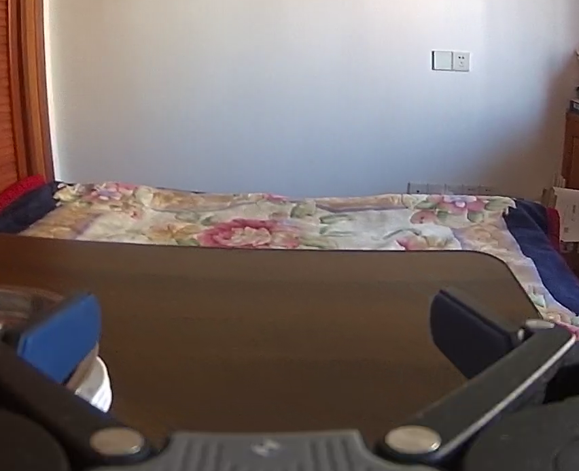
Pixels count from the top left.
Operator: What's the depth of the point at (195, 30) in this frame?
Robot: 208.2 centimetres.
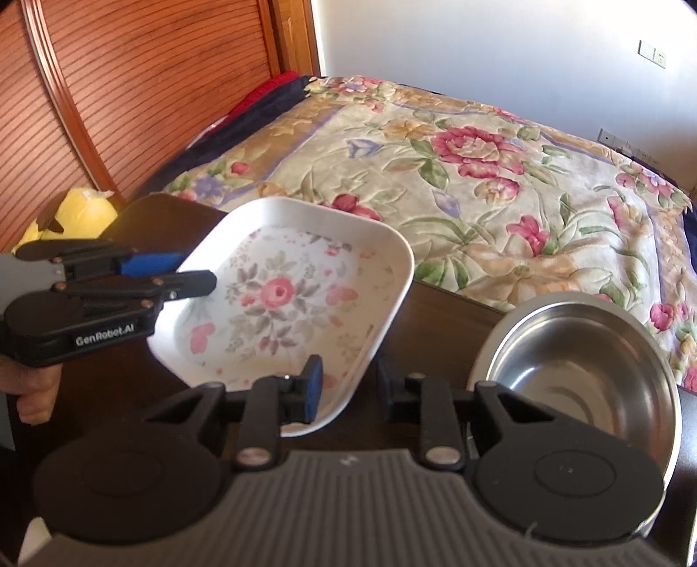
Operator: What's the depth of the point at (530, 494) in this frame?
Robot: 4.1 centimetres.
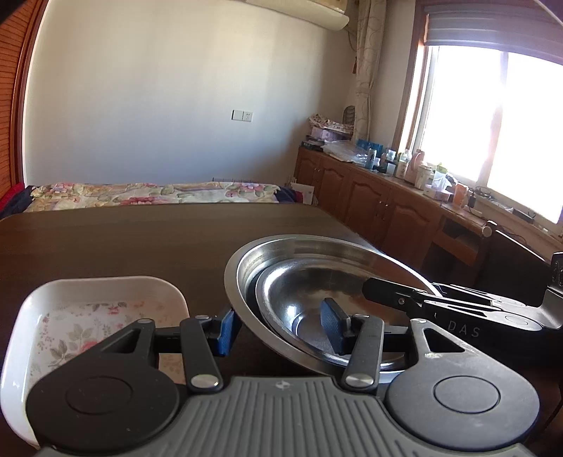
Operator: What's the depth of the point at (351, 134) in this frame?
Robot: 205.3 centimetres.
